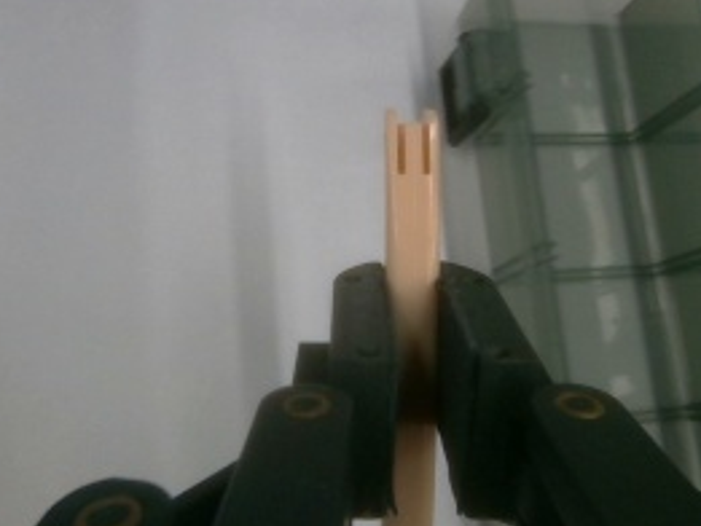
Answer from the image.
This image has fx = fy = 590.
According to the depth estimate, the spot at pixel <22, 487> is 15.6 centimeters from the camera.
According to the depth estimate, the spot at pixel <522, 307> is 16.4 centimeters from the camera.
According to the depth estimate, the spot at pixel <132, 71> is 18.5 centimeters from the camera.
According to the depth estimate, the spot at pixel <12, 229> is 16.9 centimeters from the camera.
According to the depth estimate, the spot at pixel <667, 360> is 19.3 centimeters from the camera.
